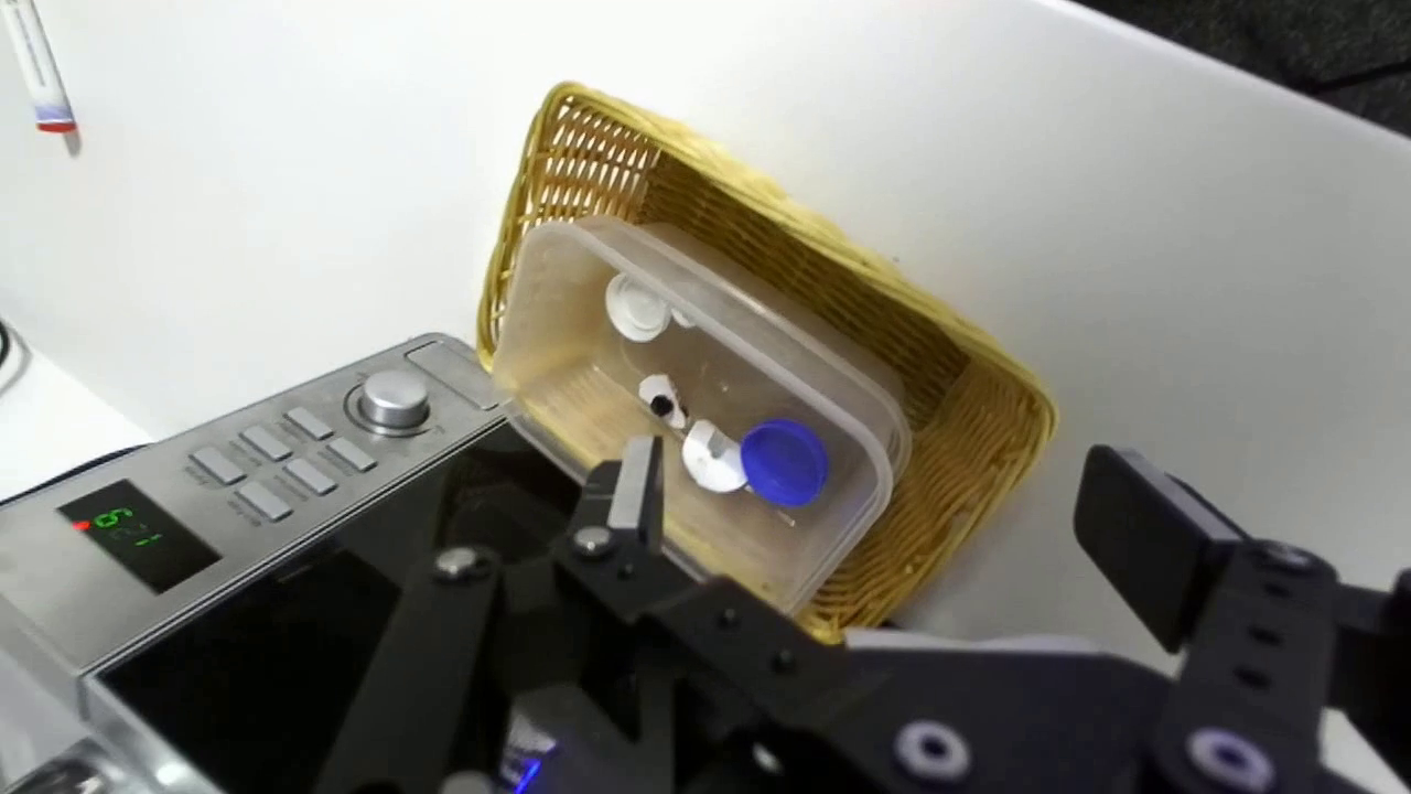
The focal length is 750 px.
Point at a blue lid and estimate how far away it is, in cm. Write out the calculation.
Pixel: (781, 448)
Opposite edges: (784, 419), (784, 505)
Apparent span = 505 - 419 = 86 px
Actual span: about 4.0 cm
Depth = focal length * actual span / apparent span = 750 * 4.0 / 86 = 34.9 cm
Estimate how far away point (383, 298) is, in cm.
49.4
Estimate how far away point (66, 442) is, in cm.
66.3
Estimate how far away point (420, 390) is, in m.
0.388
